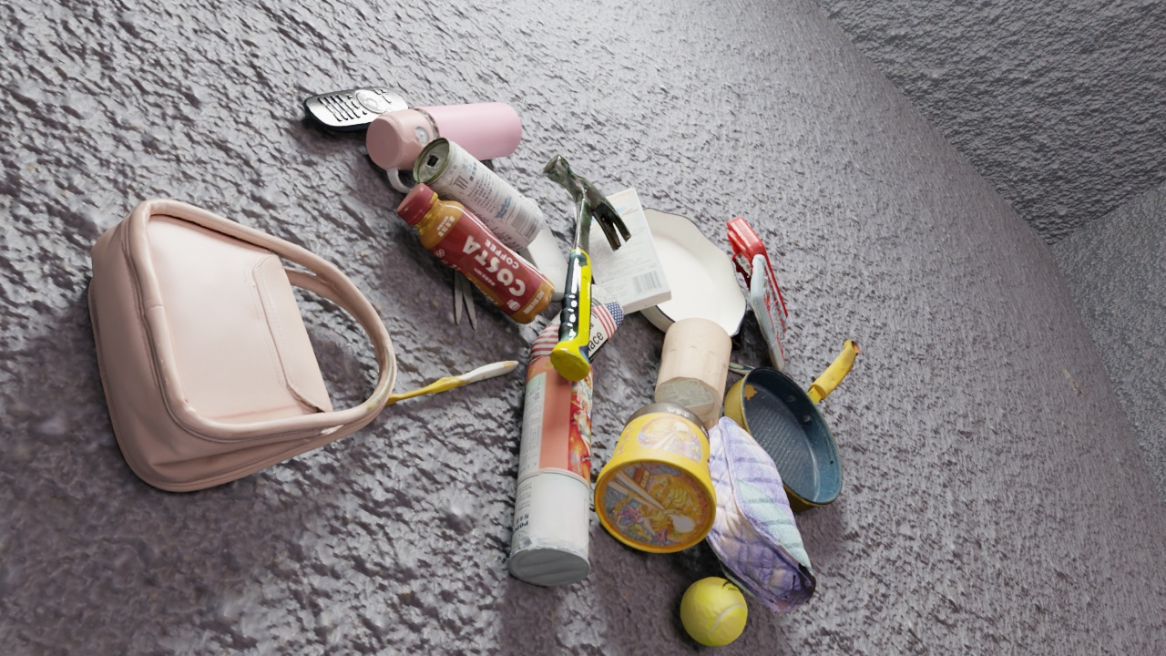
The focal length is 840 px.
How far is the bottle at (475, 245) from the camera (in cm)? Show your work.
Opposite edges: (407, 195), (542, 310)
Real span parallel to the image plane ≈ 18.1 cm
Span in pixels = sqrt((542 - 407)^2 + (310 - 195)^2) = 177 px
Distance from the camera = focal length * real span / span in pixels = 840 * 18.1 / 177 = 85.9 cm
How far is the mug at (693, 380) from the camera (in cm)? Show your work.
Opposite edges: (721, 326), (702, 424)
Real span parallel to the image plane ≈ 12.0 cm
Span in pixels = sqrt((721 - 702)^2 + (424 - 326)^2) = 100 px
Distance from the camera = focal length * real span / span in pixels = 840 * 12.0 / 100 = 100.8 cm
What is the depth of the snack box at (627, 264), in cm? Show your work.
Opposite edges: (608, 195), (645, 307)
Real span parallel to the image plane ≈ 14.6 cm
Span in pixels = sqrt((645 - 608)^2 + (307 - 195)^2) = 118 px
Distance from the camera = focal length * real span / span in pixels = 840 * 14.6 / 118 = 103.9 cm
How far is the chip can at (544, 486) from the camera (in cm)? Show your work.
Opposite edges: (544, 356), (541, 585)
Real span parallel to the image plane ≈ 21.4 cm
Span in pixels = sqrt((544 - 541)^2 + (585 - 356)^2) = 229 px
Distance from the camera = focal length * real span / span in pixels = 840 * 21.4 / 229 = 78.5 cm
